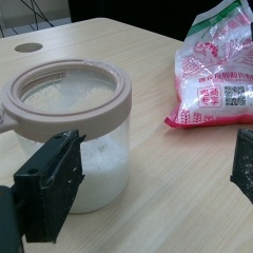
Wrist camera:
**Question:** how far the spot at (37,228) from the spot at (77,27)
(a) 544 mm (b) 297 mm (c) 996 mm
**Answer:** (a) 544 mm

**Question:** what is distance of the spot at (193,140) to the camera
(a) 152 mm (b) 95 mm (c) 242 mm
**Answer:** (c) 242 mm

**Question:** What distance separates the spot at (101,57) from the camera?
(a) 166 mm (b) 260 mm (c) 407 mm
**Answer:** (c) 407 mm

